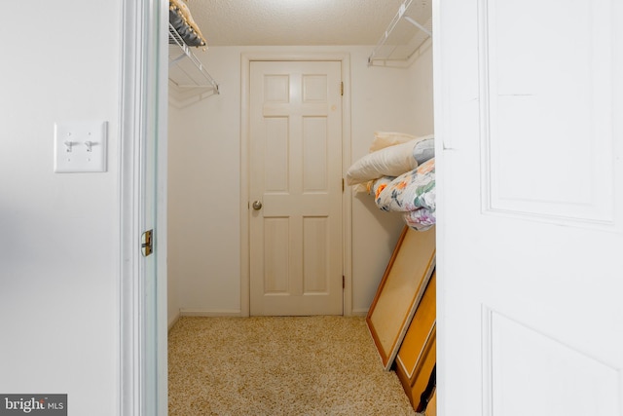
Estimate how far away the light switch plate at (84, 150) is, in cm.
73.3
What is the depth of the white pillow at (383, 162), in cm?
175.9
